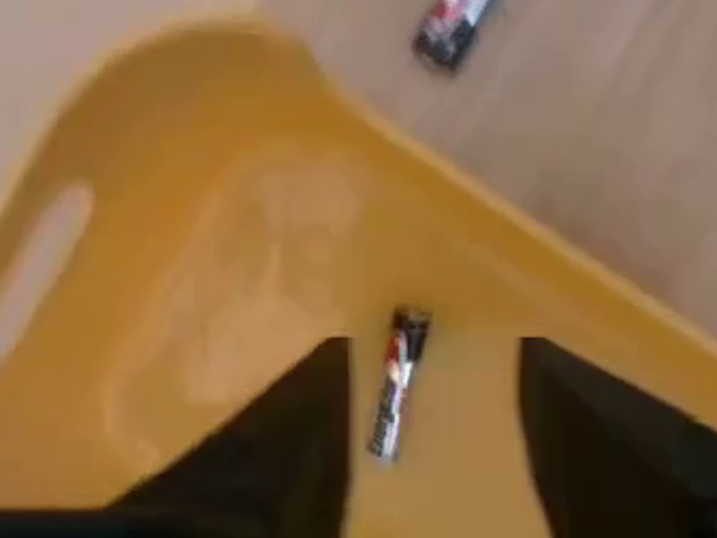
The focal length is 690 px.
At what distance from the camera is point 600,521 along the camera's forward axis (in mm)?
77

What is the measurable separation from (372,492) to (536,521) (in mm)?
49

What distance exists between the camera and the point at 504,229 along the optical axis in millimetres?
186

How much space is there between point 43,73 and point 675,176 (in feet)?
0.59

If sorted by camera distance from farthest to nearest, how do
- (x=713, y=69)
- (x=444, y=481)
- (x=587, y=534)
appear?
(x=444, y=481)
(x=713, y=69)
(x=587, y=534)

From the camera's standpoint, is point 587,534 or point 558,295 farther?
point 558,295

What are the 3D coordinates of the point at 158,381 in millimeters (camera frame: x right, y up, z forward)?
(-58, -33, 203)

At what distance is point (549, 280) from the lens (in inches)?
7.46

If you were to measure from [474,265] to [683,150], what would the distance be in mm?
65

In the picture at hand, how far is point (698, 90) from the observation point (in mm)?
183

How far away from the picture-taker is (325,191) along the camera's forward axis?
0.630ft

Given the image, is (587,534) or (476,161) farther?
(476,161)

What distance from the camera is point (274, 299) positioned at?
0.20m

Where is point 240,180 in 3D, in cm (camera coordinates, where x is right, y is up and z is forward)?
(-3.3, 2.5, 19.2)

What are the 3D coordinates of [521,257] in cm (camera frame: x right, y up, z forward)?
(4.5, 0.3, 18.9)

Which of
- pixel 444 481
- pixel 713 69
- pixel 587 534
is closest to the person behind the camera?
pixel 587 534

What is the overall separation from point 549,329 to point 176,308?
106mm

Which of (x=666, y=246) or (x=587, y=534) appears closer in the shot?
(x=587, y=534)

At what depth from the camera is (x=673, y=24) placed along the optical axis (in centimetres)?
18.1

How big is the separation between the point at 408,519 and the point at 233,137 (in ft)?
0.40

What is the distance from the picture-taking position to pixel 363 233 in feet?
0.64

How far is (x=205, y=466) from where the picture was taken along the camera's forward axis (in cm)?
6.6
